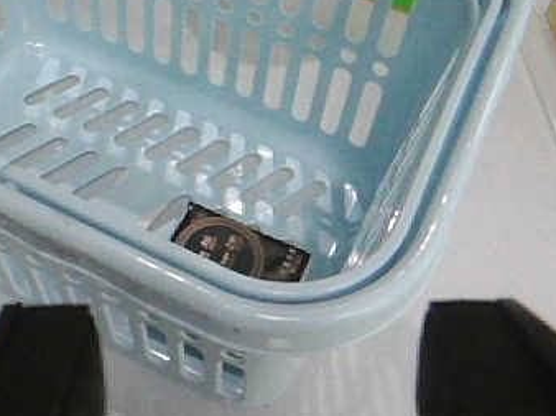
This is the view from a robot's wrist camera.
The 3D distance between the spot at pixel (134, 58) and the spot at pixel (390, 308) comes to 0.306 m.
The photo places the spot at pixel (86, 326) at a depth of 0.107 m.
Judging by eye, the spot at pixel (390, 308) is 0.260 m from the camera.
The real-world distance between the spot at pixel (283, 291) and the spot at pixel (500, 349) is approximately 0.151 m.
The distance of the spot at pixel (231, 25) from the spot at pixel (86, 326) is about 0.365 m.
Between the spot at pixel (283, 291) and the spot at pixel (504, 209), the lens is nearest to the spot at pixel (283, 291).
The photo places the spot at pixel (231, 25) at a depth of 0.452 m.
Seen from the camera, the spot at pixel (134, 58) lies at a depth of 0.508 m.
